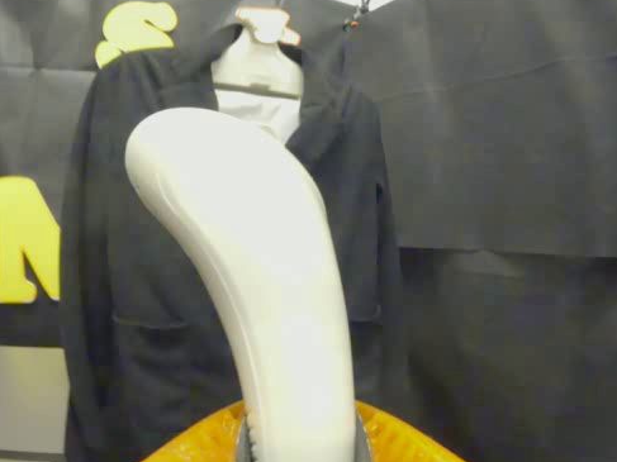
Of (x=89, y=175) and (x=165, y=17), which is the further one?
(x=165, y=17)

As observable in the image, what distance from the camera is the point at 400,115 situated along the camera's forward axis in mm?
842

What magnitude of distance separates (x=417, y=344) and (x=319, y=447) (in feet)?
2.389

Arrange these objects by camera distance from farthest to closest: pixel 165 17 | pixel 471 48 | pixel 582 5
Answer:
pixel 165 17
pixel 471 48
pixel 582 5

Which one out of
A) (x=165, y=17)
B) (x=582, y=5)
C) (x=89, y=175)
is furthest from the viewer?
(x=165, y=17)

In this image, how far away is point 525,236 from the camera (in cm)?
58.7

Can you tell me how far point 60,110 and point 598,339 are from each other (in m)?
1.131

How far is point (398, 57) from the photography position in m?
0.849

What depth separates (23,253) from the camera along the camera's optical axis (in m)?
0.728

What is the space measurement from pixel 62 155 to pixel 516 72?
921mm

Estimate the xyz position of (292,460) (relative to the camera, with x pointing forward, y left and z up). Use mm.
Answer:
(95, 5, -72)

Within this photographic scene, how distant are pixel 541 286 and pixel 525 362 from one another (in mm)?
147

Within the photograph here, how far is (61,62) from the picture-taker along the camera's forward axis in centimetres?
73.1

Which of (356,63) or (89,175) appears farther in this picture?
(356,63)

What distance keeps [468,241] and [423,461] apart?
2.115 feet

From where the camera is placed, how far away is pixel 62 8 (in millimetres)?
701

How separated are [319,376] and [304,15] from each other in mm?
1211

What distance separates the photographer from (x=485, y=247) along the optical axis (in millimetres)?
651

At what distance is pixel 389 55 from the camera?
87.6 centimetres

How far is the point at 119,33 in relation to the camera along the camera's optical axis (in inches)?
31.26

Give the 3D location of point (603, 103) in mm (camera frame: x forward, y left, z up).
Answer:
(459, -438, 223)

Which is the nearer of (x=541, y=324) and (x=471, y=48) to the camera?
(x=541, y=324)

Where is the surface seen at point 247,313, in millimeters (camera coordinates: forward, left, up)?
(116, 18, -27)
